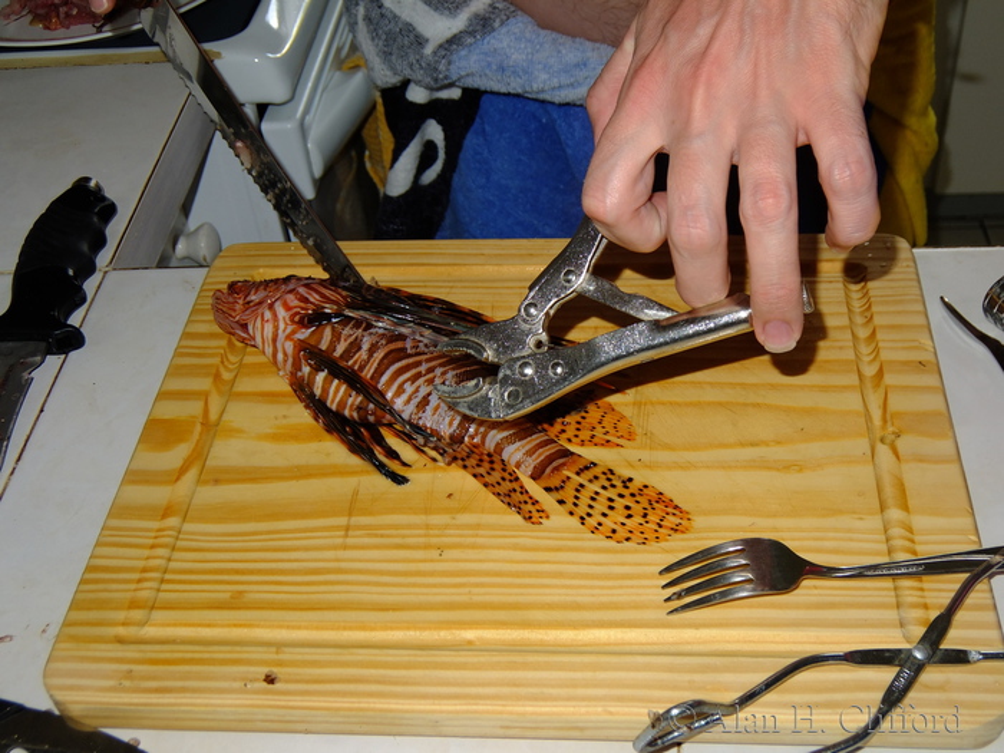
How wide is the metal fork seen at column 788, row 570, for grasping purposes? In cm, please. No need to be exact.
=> 2
